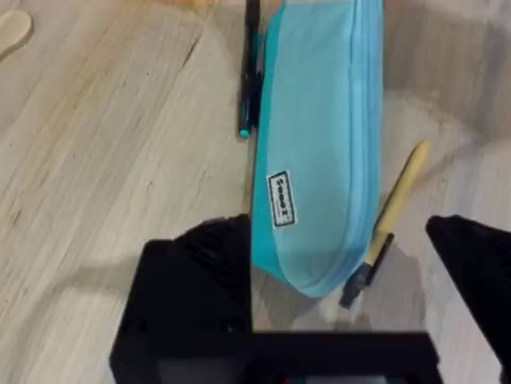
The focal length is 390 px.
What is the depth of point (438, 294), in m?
0.279
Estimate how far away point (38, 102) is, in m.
0.285
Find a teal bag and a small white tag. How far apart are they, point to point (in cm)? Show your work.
Teal bag: at (317, 155), depth ≈ 20.1 cm
Small white tag: at (278, 180), depth ≈ 22.5 cm
Offset across the image ≈ 2.3 cm
Depth offset = 22.5 − 20.1 = 2.4 cm
Distance = √(offset across the image² + depth offset²) = √(2.3² + 2.4²) = 3.3 cm
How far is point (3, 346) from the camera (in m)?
0.241
